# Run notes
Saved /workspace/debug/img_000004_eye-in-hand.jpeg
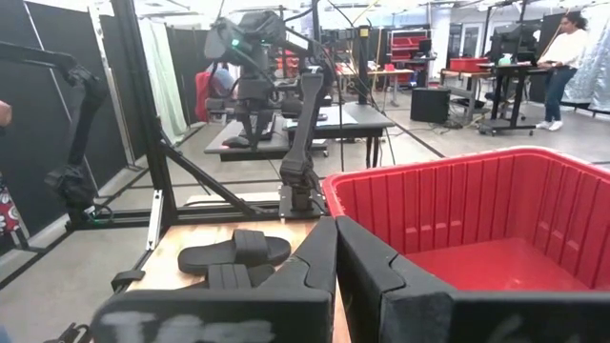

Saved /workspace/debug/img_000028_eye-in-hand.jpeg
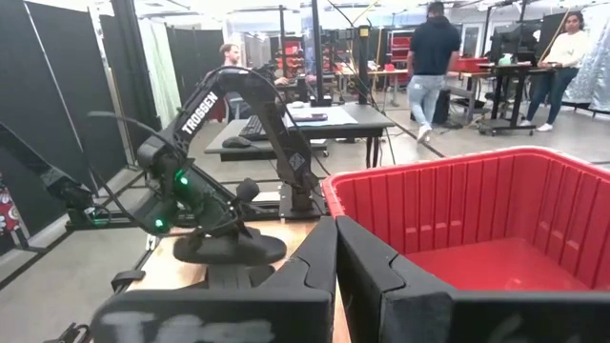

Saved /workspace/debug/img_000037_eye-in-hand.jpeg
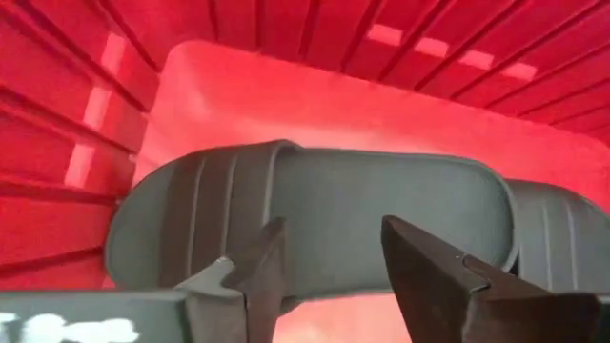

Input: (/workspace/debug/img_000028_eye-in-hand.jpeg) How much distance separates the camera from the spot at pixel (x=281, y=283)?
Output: 0.06 m
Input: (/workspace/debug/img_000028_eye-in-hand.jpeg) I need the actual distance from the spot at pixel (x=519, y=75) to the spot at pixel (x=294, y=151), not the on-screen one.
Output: 4.84 m
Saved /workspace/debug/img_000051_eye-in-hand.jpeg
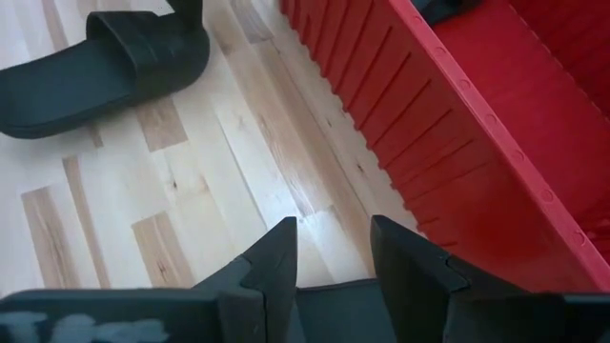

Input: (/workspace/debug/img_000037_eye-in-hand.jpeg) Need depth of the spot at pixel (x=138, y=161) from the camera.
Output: 0.20 m
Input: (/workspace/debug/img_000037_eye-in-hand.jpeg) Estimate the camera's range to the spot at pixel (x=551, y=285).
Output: 0.19 m
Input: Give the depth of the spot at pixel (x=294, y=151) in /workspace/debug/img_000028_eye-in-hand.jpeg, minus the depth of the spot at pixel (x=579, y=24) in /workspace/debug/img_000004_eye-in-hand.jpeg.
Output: -3.08 m
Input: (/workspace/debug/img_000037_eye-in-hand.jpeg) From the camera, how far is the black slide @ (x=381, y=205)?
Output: 0.17 m
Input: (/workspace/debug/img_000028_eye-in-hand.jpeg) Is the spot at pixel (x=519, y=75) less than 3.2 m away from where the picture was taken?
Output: No
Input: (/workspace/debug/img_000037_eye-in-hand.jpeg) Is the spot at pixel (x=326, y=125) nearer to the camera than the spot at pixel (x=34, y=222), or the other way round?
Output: The spot at pixel (x=34, y=222)
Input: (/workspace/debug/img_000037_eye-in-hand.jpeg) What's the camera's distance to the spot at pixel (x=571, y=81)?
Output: 0.21 m
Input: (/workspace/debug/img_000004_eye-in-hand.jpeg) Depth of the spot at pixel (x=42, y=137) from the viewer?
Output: 2.54 m
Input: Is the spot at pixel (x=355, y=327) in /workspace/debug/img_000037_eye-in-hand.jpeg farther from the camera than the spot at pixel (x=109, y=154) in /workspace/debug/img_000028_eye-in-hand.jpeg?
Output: No
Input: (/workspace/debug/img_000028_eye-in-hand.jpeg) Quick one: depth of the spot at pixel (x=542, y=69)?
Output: 4.10 m
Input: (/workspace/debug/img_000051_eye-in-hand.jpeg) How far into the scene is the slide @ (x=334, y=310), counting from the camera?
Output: 0.32 m
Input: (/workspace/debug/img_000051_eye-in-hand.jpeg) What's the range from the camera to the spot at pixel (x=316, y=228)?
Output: 0.38 m
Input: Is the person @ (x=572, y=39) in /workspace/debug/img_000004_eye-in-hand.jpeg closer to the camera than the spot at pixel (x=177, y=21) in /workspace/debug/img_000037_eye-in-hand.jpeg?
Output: No
